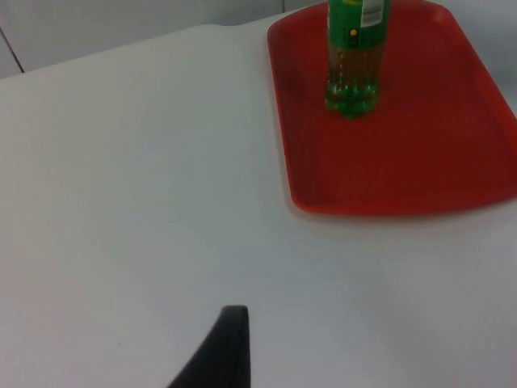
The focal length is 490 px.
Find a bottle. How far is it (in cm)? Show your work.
Position in the image: (358, 22)
Edge pixels: (328, 57), (381, 59)
Size in the image = sqrt((381 - 328)^2 + (59 - 57)^2) = 53 px
Real size ≈ 5.6 cm
Distance = focal length * real size / size in the image = 490 * 5.6 / 53 = 51.8 cm
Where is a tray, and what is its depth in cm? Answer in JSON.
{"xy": [433, 151], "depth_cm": 53.9}
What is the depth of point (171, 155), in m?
0.564
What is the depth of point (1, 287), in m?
0.467
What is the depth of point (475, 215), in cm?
48.5
